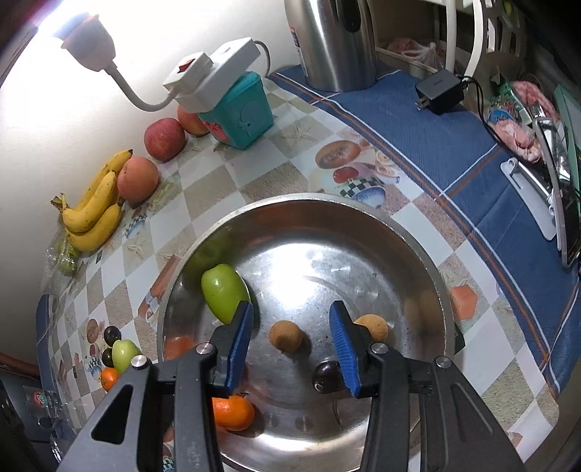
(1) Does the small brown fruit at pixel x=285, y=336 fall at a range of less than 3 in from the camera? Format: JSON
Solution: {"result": false}
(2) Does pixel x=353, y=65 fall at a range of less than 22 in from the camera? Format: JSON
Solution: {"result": true}
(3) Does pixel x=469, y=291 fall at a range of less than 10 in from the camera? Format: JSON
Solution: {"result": true}
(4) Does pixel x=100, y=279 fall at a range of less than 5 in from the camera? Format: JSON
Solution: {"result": false}
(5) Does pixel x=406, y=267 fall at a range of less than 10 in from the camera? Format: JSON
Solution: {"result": true}
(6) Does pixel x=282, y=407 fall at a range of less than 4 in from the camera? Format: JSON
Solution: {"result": false}
